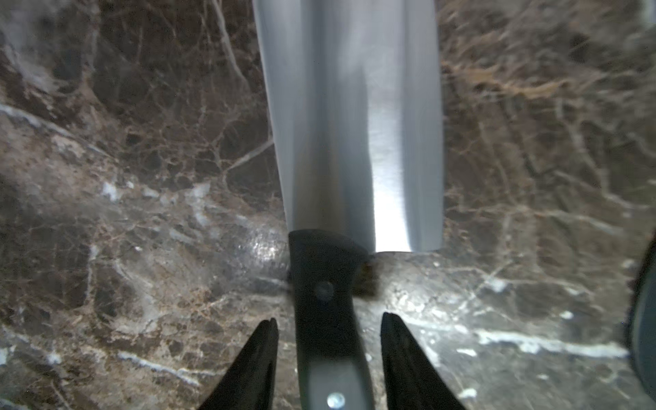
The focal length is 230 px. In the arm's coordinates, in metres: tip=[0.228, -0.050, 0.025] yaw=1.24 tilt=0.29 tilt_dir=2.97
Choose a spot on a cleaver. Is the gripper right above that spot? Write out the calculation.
Cleaver: at (349, 54)
Spot straight below the gripper: (323, 330)
Offset right in the picture: about 0.009 m
Offset up in the picture: about 0.103 m
Picture right, in the arm's axes = (cos(yaw), sin(yaw)) = (cos(1.24), sin(1.24)) = (0.325, 0.946)
Picture up, in the arm's axes = (-sin(yaw), cos(yaw)) = (-0.946, 0.325)
Move = offset right * picture right + offset up * picture up = 0.009 * (0.325, 0.946) + 0.103 * (-0.946, 0.325) = (-0.095, 0.042) m
New position = tip + move = (0.228, -0.050) + (-0.095, 0.042) = (0.133, -0.008) m
Distance to move = sqrt((-0.095)^2 + 0.042^2) = 0.104 m
Lined up (within 0.02 m)? 0.104 >= 0.02, so no
